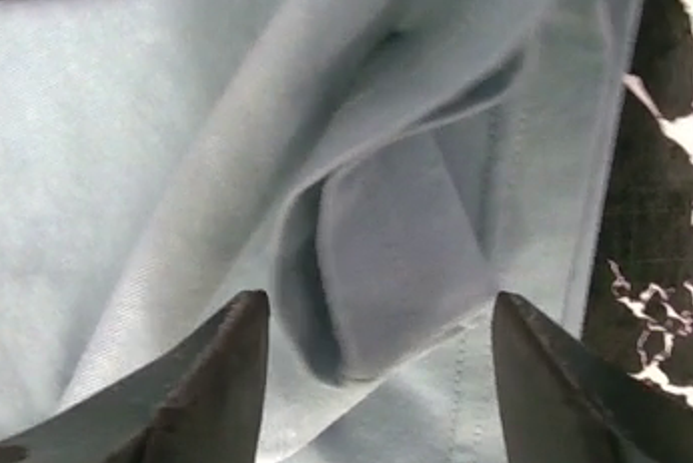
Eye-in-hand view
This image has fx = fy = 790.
Does the end effector need a leftward or rightward shift to align with the cloth @ 141,181?
Left
Looking at this photo, what's the depth of the cloth @ 141,181, in inches? A rough figure will do. Don't use digits.
Seven inches
